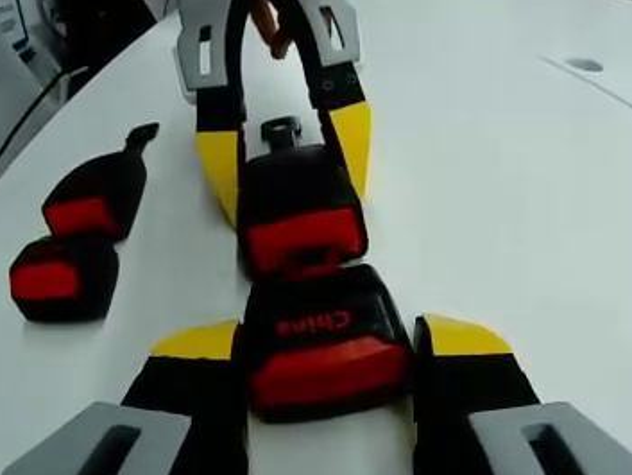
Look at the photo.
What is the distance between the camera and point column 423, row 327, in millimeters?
Around 112 mm.
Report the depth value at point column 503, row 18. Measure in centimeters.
Point column 503, row 18 sits about 44.0 cm away.
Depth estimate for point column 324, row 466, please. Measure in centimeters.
It's about 10.3 cm away.
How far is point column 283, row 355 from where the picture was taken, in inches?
Maybe 4.1 in.
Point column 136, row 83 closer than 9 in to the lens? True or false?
False.
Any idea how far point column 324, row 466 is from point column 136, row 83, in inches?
19.5 in or so.
